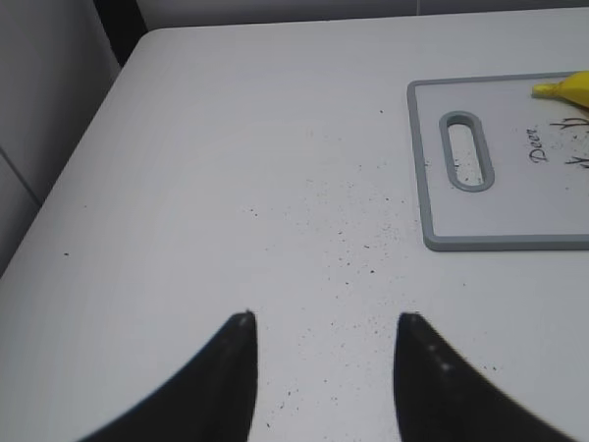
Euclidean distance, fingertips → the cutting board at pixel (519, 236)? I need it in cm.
31.7
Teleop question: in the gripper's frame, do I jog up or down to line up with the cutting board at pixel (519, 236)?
down
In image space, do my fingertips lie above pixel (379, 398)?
yes
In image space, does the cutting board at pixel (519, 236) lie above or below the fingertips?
above
